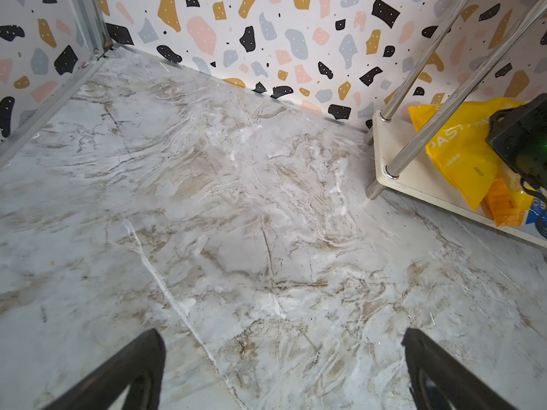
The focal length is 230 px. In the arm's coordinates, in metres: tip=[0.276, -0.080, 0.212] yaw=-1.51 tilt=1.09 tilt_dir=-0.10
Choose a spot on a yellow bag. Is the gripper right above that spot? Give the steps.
Yellow bag: at (465, 159)
Where the gripper would land: (231, 373)
Gap right in the image ~ 0.316 m
Gap up in the image ~ 0.265 m
Image right, in the arm's axes = (cos(yaw), sin(yaw)) = (cos(-1.51), sin(-1.51)) = (0.061, -0.998)
Image up, in the arm's axes = (-sin(yaw), cos(yaw)) = (0.998, 0.061)
Move = gap right * image right + gap up * image up = 0.316 * (0.061, -0.998) + 0.265 * (0.998, 0.061) = (0.284, -0.299) m
New position = tip + move = (0.276, -0.080) + (0.284, -0.299) = (0.560, -0.379) m
Length of the move = sqrt(0.284**2 + (-0.299)**2) = 0.412 m
Lined up (within 0.02 m)? 0.412 >= 0.02, so no
